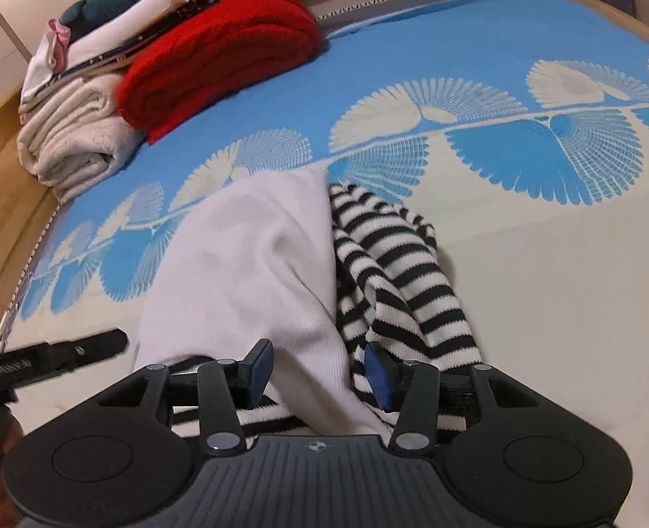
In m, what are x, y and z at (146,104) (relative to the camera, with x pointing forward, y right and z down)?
(0.713, -0.491, -0.448)

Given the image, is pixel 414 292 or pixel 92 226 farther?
pixel 92 226

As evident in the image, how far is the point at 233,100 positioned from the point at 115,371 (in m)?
0.676

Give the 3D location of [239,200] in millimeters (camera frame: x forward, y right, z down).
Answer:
(196, -54, -40)

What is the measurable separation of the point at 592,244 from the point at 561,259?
3.9 centimetres

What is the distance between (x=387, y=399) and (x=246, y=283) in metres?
0.104

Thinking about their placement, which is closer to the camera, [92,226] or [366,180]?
[366,180]

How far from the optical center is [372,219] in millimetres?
185

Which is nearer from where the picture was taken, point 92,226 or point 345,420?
point 345,420

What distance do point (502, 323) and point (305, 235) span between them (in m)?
0.159

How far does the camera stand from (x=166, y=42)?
0.603 metres

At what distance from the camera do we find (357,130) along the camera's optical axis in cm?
42.0

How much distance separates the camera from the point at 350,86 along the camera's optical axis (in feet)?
1.689

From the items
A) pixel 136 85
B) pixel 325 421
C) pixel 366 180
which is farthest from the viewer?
pixel 136 85

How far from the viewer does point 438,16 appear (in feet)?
2.014

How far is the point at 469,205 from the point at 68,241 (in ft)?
3.269

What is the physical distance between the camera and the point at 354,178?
0.362 metres

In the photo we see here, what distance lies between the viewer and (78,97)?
0.690m

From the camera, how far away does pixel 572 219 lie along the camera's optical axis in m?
0.225

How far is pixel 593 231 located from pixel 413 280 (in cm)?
20.0

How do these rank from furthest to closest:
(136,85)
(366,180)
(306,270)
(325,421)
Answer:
(136,85) → (366,180) → (306,270) → (325,421)

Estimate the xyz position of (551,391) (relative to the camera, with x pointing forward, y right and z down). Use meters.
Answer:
(0.167, 0.156, 0.086)

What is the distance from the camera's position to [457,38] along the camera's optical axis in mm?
501
